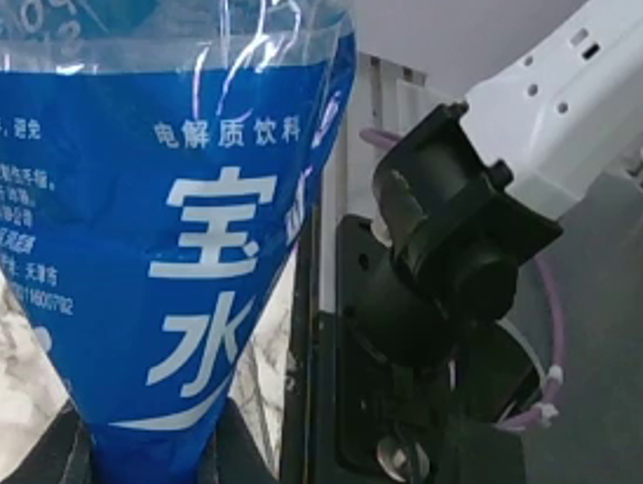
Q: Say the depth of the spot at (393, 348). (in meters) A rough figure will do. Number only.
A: 0.53
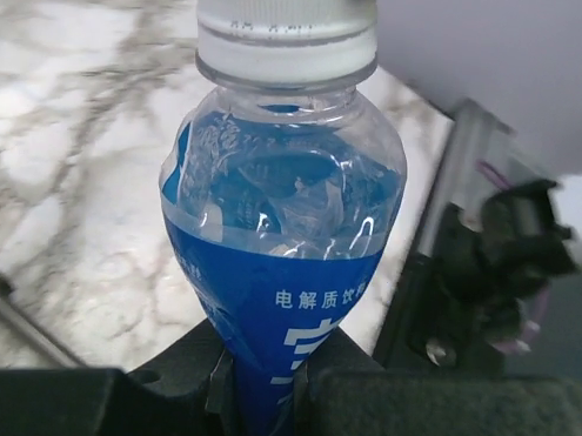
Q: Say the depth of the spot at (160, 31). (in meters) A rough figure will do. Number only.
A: 0.49
